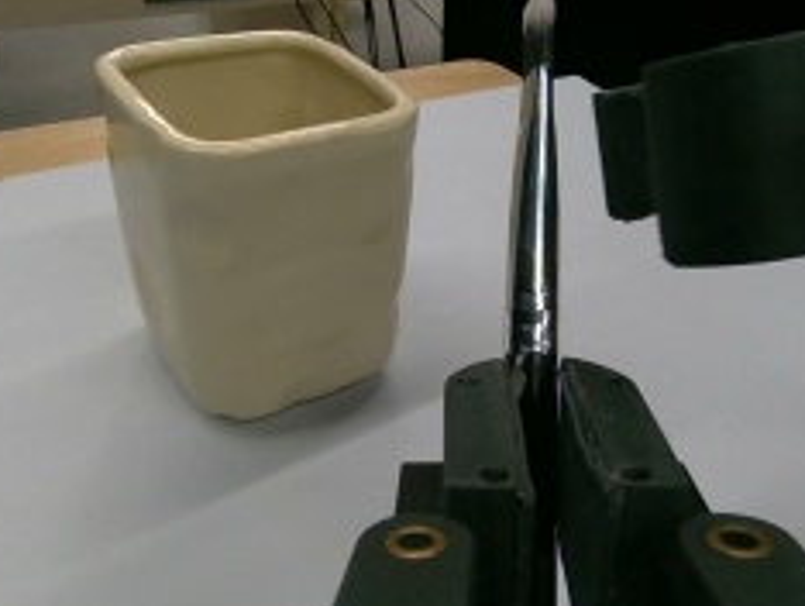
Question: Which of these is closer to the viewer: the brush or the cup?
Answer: brush

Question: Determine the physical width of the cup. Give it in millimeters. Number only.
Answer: 95

